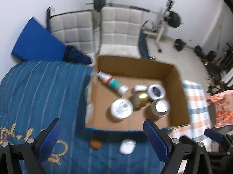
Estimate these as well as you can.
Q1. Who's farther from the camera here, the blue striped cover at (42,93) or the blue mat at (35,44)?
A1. The blue mat

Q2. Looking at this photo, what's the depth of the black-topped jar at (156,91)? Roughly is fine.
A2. 37 cm

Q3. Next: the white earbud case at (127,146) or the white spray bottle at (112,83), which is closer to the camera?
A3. The white earbud case

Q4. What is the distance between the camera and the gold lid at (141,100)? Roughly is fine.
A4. 33 cm

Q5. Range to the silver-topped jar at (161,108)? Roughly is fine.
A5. 31 cm

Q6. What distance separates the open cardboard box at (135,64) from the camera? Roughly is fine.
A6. 37 cm

